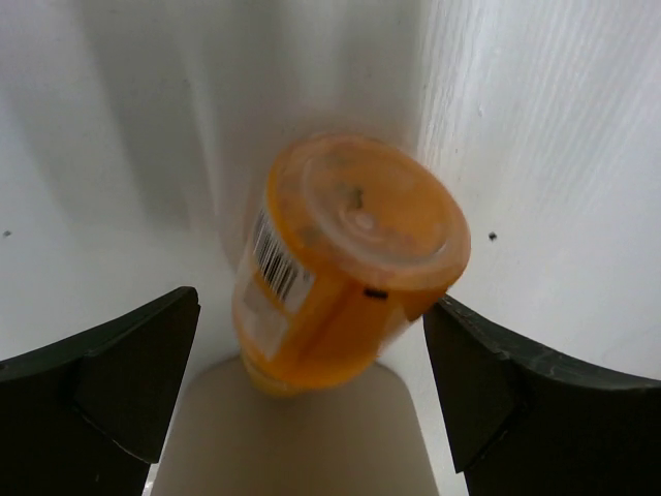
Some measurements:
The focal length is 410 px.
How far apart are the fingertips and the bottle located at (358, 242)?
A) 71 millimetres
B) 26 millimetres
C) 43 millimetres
C
